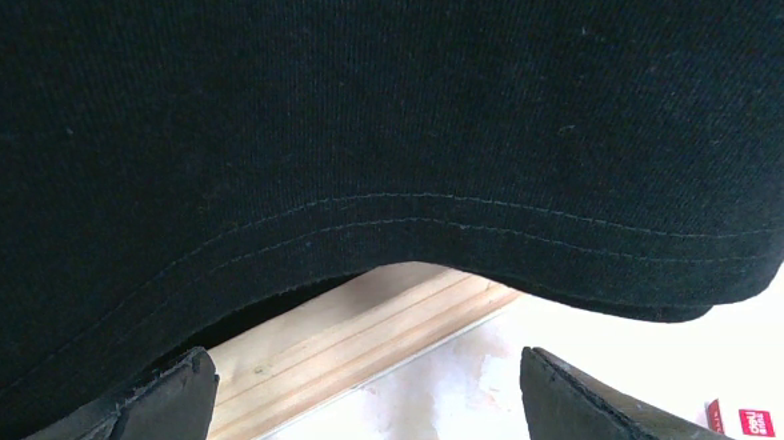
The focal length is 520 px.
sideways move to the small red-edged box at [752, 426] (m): 0.141 to the right
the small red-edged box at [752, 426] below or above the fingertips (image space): below
